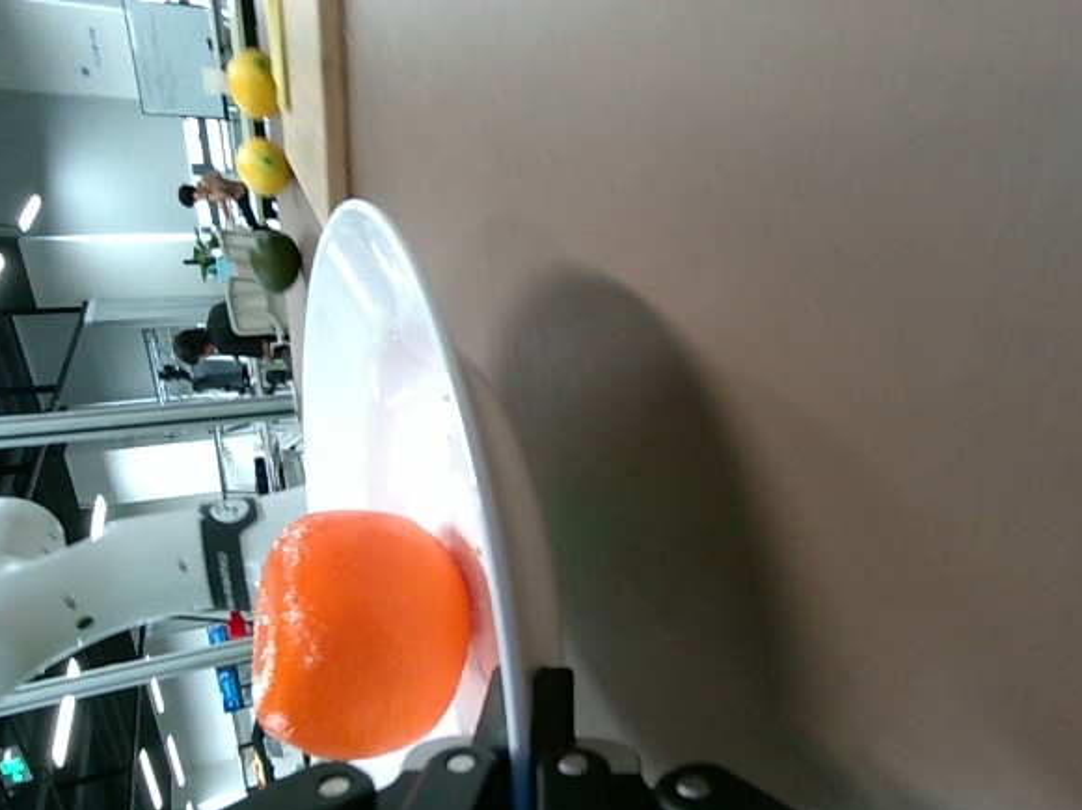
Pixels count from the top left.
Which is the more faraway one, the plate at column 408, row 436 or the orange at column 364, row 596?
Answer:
the plate
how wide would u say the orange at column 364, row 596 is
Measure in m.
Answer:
approx. 0.063 m
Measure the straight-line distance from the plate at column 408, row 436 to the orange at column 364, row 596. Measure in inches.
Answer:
approx. 2.8 in
